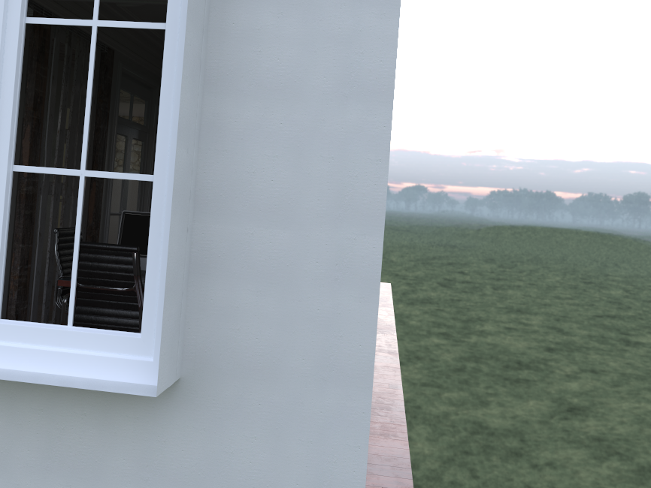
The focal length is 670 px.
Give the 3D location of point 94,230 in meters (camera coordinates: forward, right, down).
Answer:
(6.55, -2.30, -0.13)

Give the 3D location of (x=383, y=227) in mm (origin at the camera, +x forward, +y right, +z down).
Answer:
(2380, 204, -58)

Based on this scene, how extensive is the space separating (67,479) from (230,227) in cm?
113

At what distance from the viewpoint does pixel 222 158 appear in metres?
2.42

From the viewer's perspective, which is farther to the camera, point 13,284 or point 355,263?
point 13,284

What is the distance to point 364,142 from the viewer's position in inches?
93.3

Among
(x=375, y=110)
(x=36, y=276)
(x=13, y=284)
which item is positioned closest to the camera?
(x=375, y=110)

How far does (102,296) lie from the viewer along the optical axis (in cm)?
420

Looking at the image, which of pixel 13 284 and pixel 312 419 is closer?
pixel 312 419

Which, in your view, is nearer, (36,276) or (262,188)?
(262,188)

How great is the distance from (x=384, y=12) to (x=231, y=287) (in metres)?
1.14

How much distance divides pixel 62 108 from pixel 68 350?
13.0 feet

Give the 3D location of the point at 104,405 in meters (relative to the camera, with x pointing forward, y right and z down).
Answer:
(2.50, -0.82, 0.60)

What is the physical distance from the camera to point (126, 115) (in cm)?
721

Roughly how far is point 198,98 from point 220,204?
1.29 feet

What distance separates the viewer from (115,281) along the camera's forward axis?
163 inches

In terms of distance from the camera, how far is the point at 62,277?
5.14m

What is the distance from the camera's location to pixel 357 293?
94.4 inches

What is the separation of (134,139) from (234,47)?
17.9 feet

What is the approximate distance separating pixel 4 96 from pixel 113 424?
1.27 meters

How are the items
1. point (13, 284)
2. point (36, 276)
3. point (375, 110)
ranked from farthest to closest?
point (36, 276) > point (13, 284) > point (375, 110)

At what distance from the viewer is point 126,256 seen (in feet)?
13.5

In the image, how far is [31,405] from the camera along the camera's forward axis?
252cm
